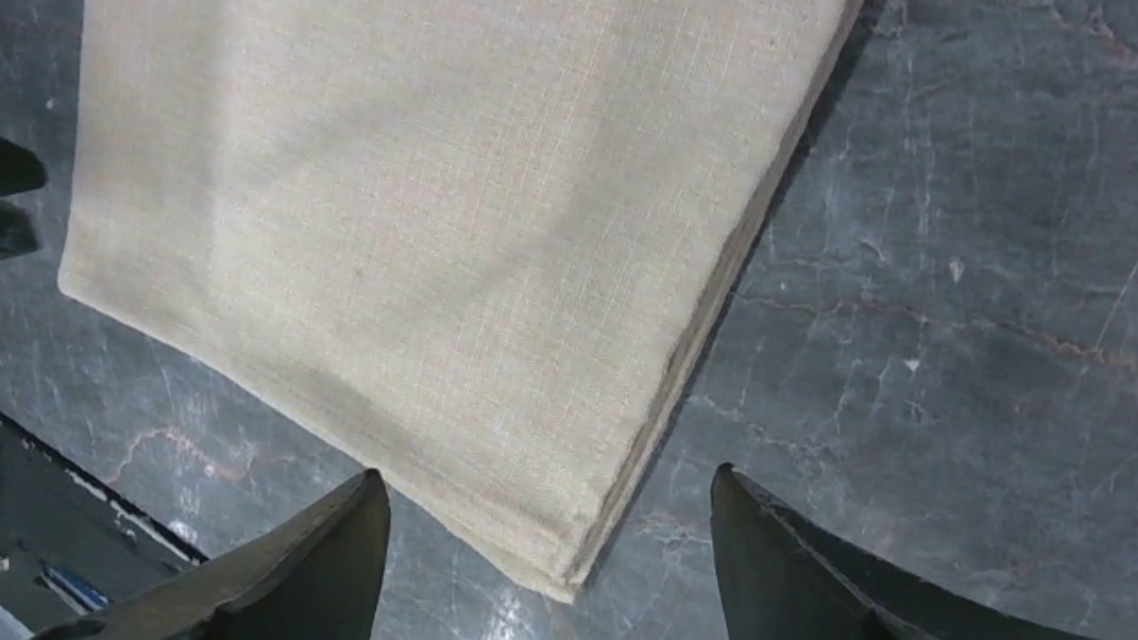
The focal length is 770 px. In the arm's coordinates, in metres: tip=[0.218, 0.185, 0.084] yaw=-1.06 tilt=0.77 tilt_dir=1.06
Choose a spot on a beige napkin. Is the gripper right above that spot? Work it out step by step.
Beige napkin: pixel (426, 177)
Where the gripper would land: (674, 402)
Offset right in the image ≈ -0.079 m
Offset up in the image ≈ 0.062 m
Image right, in the arm's axes = (cos(yaw), sin(yaw)) = (cos(-1.06), sin(-1.06)) = (0.489, -0.872)
Image up, in the arm's axes = (-sin(yaw), cos(yaw)) = (0.872, 0.489)
Move = offset right × image right + offset up × image up = -0.079 × (0.489, -0.872) + 0.062 × (0.872, 0.489) = (0.015, 0.099) m
Goal = tip + move = (0.218, 0.185) + (0.015, 0.099) = (0.233, 0.284) m
Distance to move = √(0.015² + 0.099²) = 0.100 m
Lined up (within 0.02 m)? 0.100 ≥ 0.02, so no
